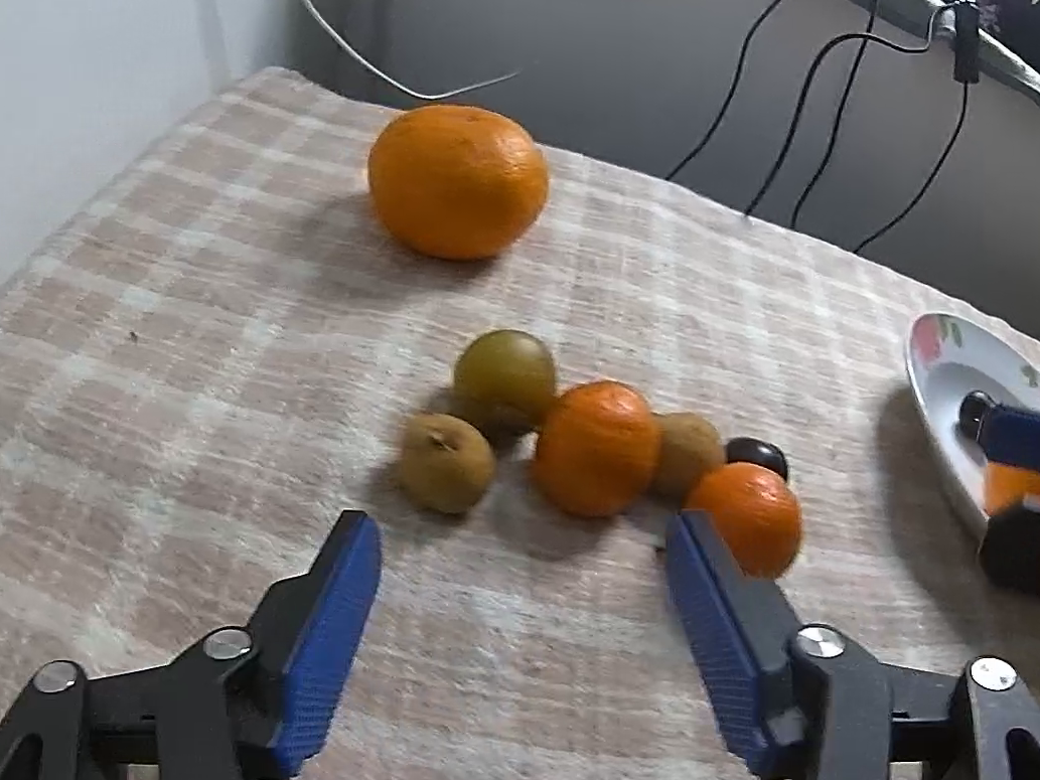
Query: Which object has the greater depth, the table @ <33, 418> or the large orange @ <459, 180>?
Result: the large orange
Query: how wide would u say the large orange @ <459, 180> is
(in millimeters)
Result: 71 mm
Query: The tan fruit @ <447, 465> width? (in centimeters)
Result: 2.7 cm
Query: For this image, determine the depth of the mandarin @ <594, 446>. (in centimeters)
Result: 16.5 cm
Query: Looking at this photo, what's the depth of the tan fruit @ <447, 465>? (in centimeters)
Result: 16.1 cm
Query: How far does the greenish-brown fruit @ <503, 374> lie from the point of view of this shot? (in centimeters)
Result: 18.0 cm
